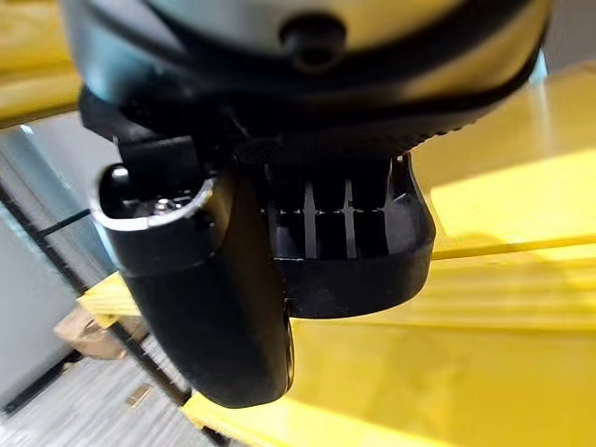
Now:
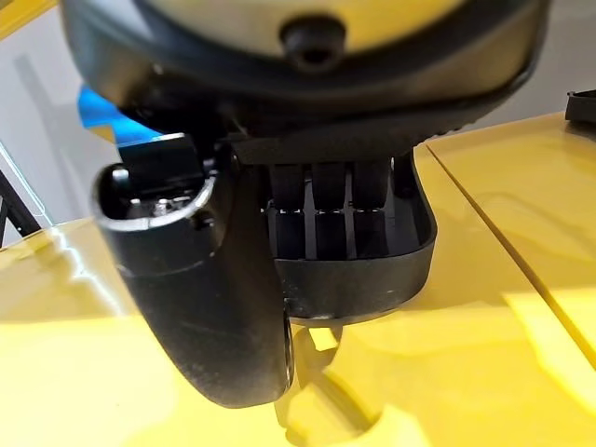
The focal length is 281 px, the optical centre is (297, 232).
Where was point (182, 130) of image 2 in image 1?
on the gripper
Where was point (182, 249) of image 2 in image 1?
on the gripper
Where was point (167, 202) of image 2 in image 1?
on the gripper
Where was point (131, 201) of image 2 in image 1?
on the gripper
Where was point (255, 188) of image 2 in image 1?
on the gripper
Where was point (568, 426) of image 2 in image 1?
out of view
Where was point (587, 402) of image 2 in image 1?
out of view
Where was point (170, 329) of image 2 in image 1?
on the gripper
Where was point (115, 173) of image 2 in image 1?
on the gripper
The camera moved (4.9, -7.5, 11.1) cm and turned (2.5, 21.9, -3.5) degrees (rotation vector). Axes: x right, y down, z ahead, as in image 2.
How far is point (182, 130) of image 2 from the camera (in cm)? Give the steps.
In image 1: it moves with the camera, so can't triangulate
Estimated depth: about 5.5 cm
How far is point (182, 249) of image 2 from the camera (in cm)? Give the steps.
In image 1: it moves with the camera, so can't triangulate
Estimated depth: about 5.3 cm
